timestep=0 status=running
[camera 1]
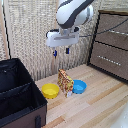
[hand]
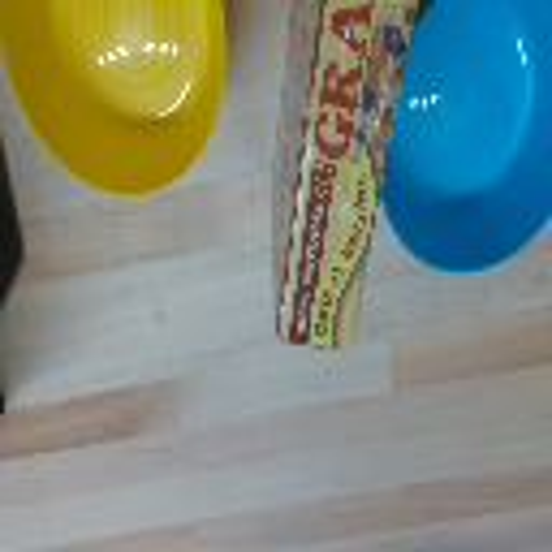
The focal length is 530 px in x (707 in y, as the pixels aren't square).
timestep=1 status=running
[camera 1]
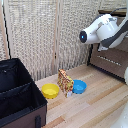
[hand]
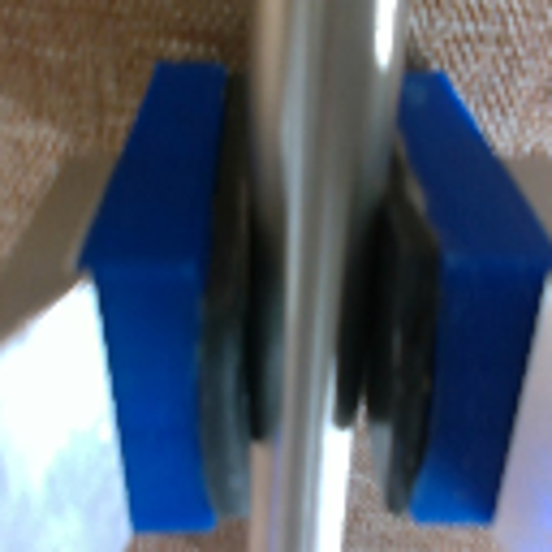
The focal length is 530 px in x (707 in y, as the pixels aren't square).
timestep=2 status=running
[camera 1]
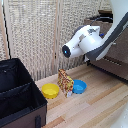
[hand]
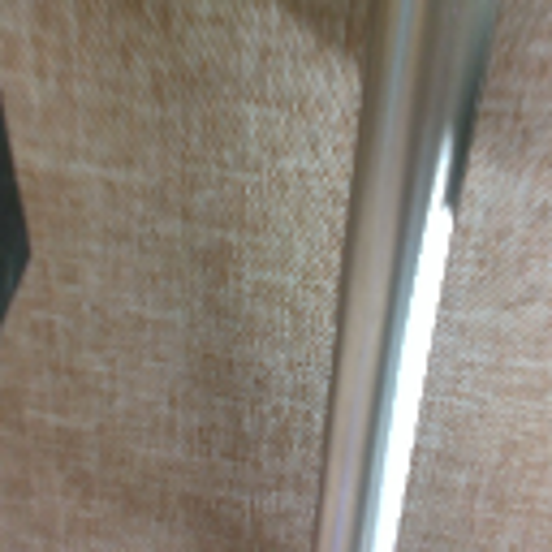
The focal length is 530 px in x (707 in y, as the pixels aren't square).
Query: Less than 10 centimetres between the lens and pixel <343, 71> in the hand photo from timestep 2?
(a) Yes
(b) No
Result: (a) Yes
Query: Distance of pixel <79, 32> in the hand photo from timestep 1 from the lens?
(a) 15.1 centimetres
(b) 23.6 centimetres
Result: (a) 15.1 centimetres
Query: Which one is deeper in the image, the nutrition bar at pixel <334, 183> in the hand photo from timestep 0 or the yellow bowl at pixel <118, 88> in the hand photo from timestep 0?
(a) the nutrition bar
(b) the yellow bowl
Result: (b) the yellow bowl
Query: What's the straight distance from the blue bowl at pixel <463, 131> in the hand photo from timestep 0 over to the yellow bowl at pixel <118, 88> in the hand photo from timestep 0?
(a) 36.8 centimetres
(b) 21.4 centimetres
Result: (b) 21.4 centimetres
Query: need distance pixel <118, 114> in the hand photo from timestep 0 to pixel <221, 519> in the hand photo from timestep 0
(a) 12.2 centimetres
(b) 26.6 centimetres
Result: (b) 26.6 centimetres
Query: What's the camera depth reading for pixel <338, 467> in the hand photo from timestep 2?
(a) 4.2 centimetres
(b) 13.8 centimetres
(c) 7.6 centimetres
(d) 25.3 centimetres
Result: (c) 7.6 centimetres
